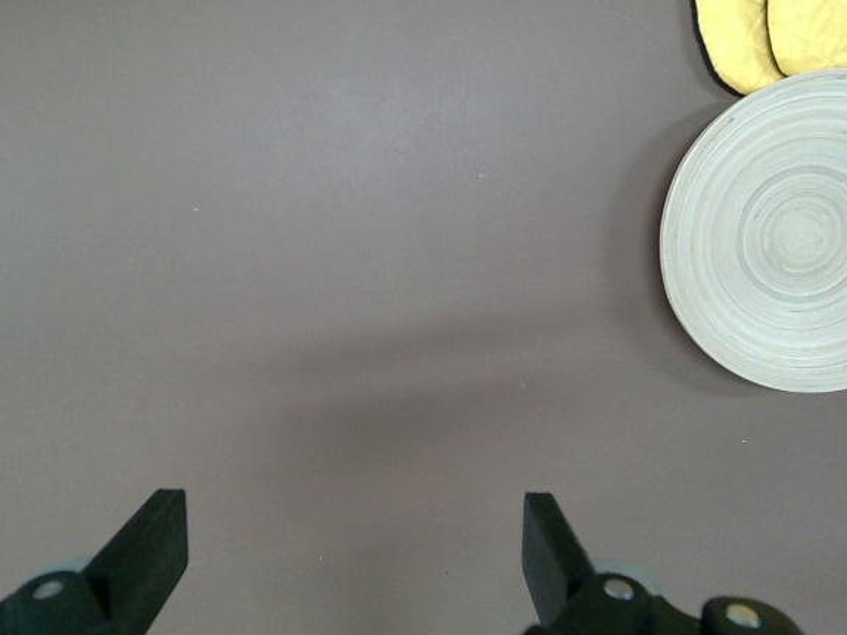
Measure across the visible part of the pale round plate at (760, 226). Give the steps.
Actual size: about 28.0 cm
Edges: (760, 90), (760, 383)
Size in the image = 383 - 90 = 293 px
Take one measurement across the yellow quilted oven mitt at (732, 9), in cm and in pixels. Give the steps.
Actual size: about 6.5 cm
Edges: (696, 12), (765, 7)
Size in the image = sqrt((765 - 696)^2 + (12 - 7)^2) = 69 px
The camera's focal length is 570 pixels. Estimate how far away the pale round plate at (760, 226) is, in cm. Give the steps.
Distance = focal length * actual size / size in the image = 570 * 28.0 / 293 = 54.5 cm
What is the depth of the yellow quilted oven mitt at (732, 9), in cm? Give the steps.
Distance = focal length * actual size / size in the image = 570 * 6.5 / 69 = 53.7 cm
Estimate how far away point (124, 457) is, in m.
0.60
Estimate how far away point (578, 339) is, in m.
0.57
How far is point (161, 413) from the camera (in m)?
0.59
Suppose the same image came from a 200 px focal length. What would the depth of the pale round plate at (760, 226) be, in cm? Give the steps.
Distance = focal length * actual size / size in the image = 200 * 28.0 / 293 = 19.1 cm
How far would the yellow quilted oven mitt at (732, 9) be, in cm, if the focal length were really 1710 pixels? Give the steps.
Distance = focal length * actual size / size in the image = 1710 * 6.5 / 69 = 161.1 cm
